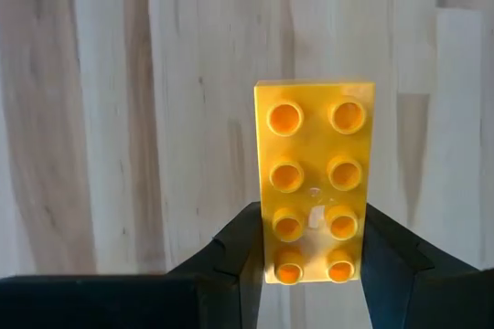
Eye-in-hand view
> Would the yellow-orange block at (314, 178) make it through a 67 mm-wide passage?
yes
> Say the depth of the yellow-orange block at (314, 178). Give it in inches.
Close to 3.3 in.
